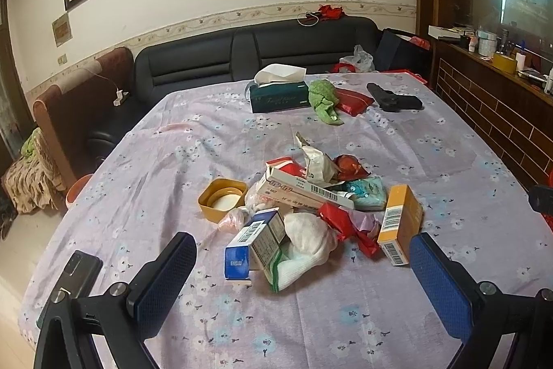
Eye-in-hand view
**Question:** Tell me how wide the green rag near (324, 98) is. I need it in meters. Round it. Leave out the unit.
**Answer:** 0.06

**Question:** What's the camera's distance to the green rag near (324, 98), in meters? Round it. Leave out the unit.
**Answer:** 0.56

